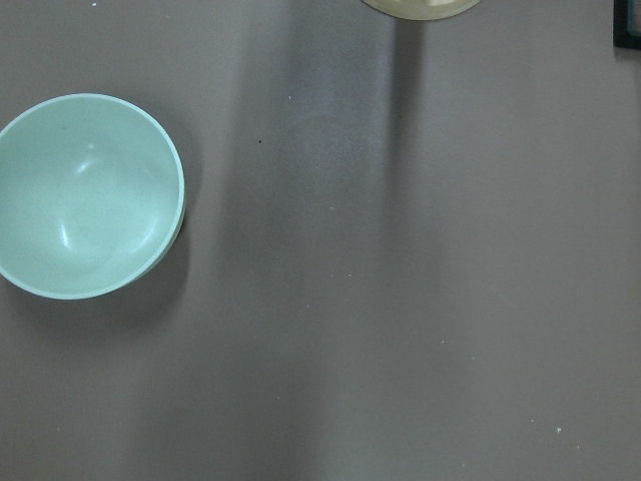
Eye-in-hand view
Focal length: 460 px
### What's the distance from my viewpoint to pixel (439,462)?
322 mm.

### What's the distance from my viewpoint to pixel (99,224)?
346 mm.

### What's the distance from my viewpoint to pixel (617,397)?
331 mm.

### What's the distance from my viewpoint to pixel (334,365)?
333 mm.

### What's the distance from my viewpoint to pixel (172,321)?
337 mm.

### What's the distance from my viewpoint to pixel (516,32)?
383 mm.

